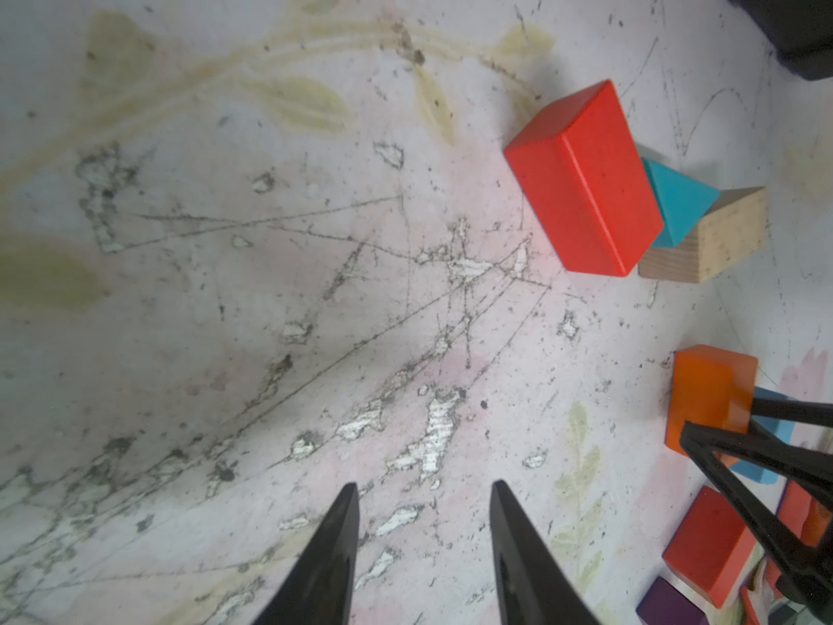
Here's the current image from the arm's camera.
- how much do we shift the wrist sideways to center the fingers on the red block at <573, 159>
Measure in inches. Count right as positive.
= +1.9
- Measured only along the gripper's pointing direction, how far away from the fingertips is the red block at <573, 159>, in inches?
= 2.3
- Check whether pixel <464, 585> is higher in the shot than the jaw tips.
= no
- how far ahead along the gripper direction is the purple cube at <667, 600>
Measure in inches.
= 2.5
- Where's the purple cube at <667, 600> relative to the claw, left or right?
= right
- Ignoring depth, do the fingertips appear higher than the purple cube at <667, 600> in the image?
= yes
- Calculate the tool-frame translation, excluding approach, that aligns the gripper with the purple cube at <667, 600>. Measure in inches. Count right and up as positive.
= (+6.4, -7.3)
